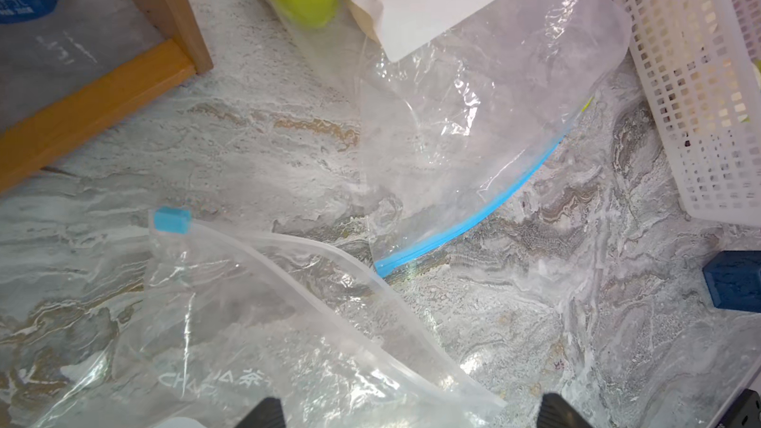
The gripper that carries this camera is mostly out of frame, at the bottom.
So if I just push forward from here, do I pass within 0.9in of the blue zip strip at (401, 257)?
no
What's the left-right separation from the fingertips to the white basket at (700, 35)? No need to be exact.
28cm to the right, approximately.
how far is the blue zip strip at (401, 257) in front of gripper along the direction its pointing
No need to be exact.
16cm ahead.
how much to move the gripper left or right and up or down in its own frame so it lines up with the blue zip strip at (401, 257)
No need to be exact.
Go 1cm to the left and 5cm down.
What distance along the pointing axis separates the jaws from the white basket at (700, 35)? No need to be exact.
The white basket at (700, 35): 29cm.
